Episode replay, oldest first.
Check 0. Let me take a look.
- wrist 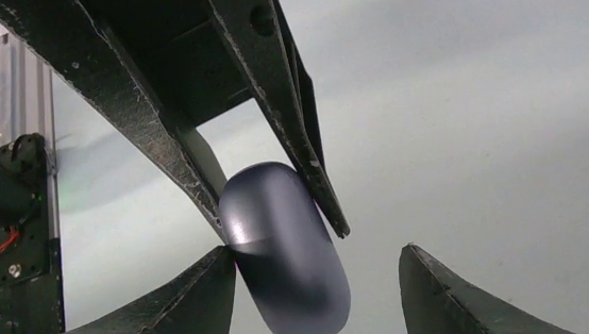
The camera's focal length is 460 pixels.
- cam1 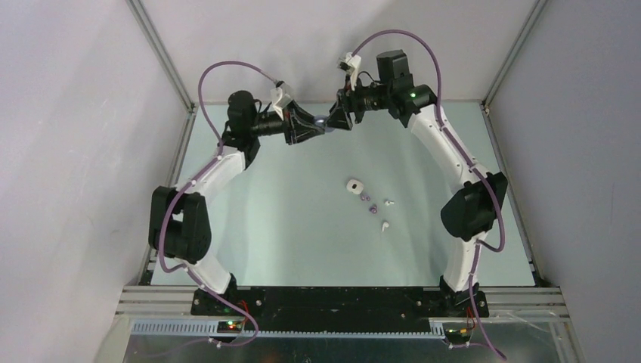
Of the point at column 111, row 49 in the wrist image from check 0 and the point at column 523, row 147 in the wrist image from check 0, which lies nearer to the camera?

the point at column 111, row 49 in the wrist image from check 0

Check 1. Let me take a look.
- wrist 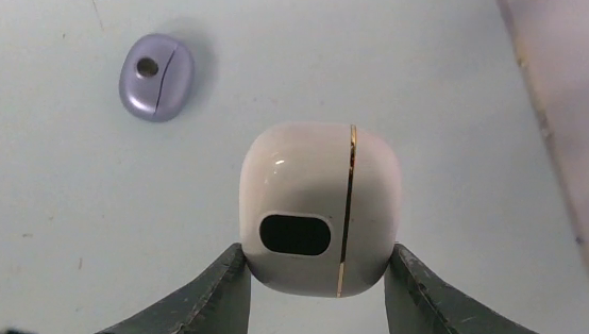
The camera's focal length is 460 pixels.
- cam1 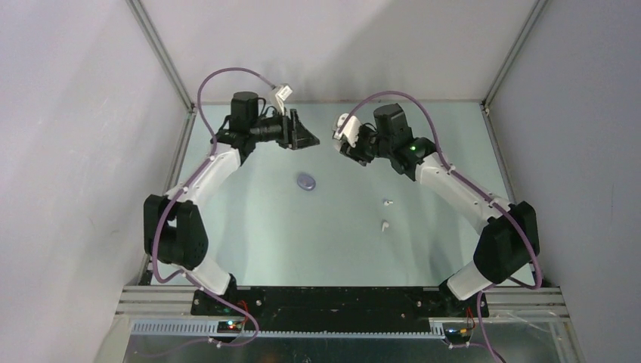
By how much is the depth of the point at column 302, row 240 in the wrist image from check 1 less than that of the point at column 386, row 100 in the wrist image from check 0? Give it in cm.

39 cm

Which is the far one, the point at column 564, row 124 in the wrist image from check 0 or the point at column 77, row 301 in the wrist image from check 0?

the point at column 77, row 301 in the wrist image from check 0

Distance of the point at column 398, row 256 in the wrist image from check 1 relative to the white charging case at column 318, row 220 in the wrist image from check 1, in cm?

3 cm

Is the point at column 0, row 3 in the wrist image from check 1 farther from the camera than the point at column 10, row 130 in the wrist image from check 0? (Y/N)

N

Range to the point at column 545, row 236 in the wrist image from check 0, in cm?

41 cm

